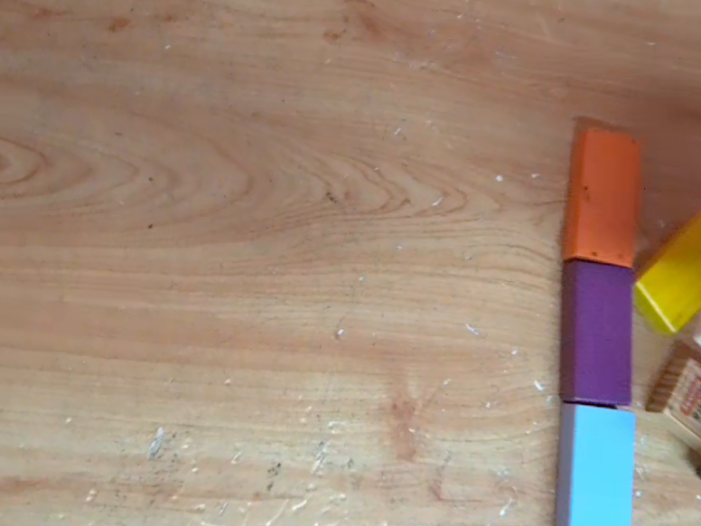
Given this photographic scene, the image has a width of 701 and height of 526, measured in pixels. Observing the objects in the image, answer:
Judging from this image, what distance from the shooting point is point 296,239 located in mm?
275

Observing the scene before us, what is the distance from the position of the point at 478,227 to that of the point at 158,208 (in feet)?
0.476

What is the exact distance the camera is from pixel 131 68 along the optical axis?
28.0 centimetres

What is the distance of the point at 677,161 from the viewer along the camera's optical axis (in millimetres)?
307

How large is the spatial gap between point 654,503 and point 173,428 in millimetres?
218

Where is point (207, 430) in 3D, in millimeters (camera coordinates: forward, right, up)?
(255, -59, -66)

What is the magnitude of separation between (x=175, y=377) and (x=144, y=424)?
0.021 metres

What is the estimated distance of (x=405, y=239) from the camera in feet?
0.922

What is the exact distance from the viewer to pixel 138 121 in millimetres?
276

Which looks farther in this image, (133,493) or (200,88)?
(200,88)

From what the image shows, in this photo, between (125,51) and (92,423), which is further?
(125,51)

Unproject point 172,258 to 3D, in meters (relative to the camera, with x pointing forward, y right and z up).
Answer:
(0.266, -0.076, 0.001)

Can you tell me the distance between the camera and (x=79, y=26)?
281mm

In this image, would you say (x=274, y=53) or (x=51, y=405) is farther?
(x=274, y=53)

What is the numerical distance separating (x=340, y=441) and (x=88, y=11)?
0.695 feet

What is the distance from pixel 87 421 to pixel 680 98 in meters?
0.320

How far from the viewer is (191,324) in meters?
0.262

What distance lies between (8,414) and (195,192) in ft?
0.368

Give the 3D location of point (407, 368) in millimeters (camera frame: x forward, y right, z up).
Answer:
(270, 26, -44)

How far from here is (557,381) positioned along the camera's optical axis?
27.8 cm

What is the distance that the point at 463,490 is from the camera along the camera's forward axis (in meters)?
0.263
